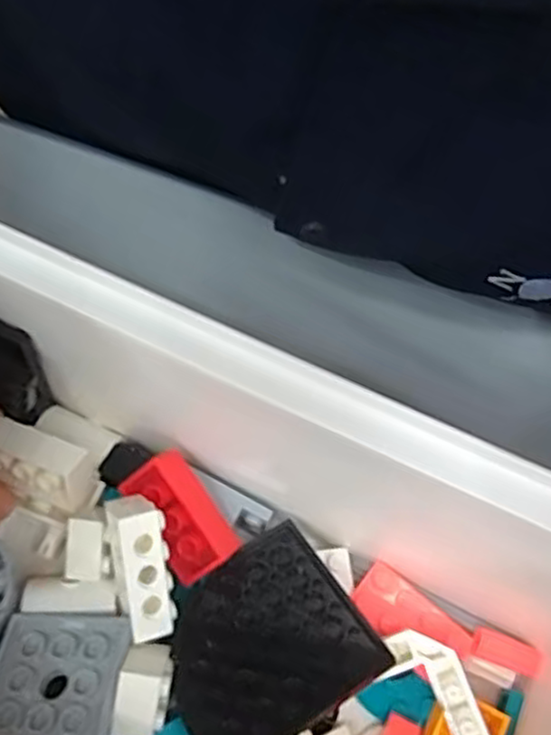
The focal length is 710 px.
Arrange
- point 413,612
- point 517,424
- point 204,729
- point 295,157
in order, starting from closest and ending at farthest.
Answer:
point 204,729, point 413,612, point 295,157, point 517,424

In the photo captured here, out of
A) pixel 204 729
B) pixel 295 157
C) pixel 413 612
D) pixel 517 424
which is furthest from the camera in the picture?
pixel 517 424

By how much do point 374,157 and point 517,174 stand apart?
4.0cm

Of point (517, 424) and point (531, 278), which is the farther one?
point (517, 424)

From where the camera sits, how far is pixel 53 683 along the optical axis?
17.0cm

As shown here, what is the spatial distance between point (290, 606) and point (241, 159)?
0.139 metres

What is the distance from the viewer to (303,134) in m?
0.204

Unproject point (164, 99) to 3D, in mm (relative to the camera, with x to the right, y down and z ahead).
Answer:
(-35, -85, 221)

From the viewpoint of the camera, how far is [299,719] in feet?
0.519

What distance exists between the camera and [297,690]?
6.36 inches

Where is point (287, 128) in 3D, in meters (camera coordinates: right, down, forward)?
(0.004, -0.070, 0.205)

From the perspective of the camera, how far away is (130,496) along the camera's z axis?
18.5 centimetres

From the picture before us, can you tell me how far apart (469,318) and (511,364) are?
0.078 feet

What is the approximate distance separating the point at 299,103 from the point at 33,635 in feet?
0.511

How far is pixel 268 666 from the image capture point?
0.168m

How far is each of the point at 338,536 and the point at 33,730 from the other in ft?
0.286

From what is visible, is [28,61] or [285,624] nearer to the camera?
[285,624]

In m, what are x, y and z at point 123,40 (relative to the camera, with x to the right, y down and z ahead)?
(-0.045, -0.096, 0.207)

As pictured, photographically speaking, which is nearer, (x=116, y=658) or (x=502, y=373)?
(x=116, y=658)

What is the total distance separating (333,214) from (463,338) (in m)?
0.071

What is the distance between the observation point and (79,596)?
187mm

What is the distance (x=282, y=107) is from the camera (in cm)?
20.0

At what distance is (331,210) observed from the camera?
22.3 centimetres
